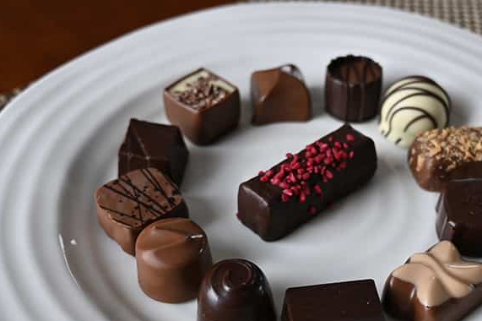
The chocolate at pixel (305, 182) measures 2.5 centimeters across.
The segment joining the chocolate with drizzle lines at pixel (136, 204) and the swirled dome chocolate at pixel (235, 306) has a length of 6.5 centimeters.
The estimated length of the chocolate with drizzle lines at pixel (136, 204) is 3.2 centimeters.
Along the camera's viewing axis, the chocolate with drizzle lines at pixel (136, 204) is 41.8 centimeters out.
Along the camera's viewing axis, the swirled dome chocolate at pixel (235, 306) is 38.0 centimeters out.
